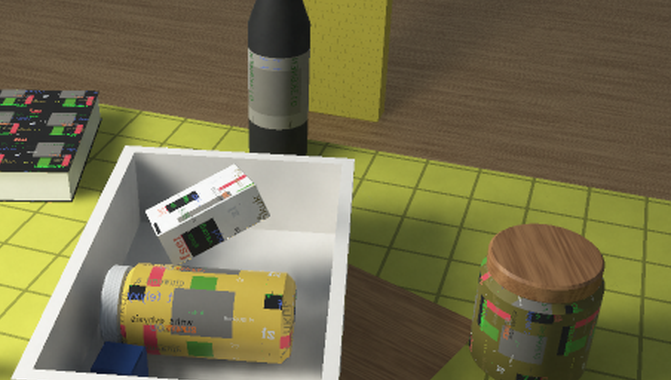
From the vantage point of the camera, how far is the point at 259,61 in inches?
35.96

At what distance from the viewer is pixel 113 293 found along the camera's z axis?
675 mm

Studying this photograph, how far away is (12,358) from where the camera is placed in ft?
2.304

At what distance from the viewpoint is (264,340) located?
67.0cm

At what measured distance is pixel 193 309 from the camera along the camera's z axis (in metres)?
0.669

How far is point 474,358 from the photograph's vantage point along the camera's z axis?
2.339 ft

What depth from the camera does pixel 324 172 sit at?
0.825 metres

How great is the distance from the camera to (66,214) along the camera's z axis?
0.872 meters

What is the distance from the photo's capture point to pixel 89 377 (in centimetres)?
58.1
